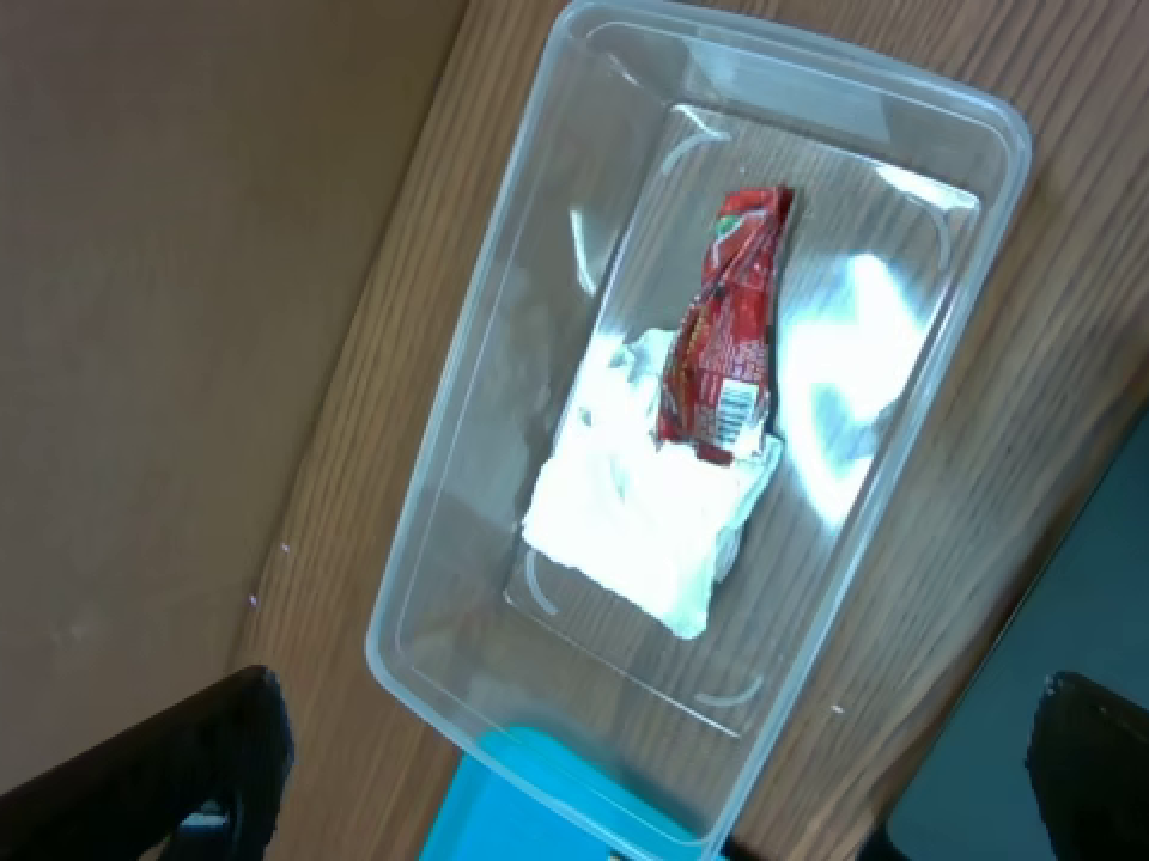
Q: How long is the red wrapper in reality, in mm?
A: 129
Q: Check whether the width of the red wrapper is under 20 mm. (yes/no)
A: no
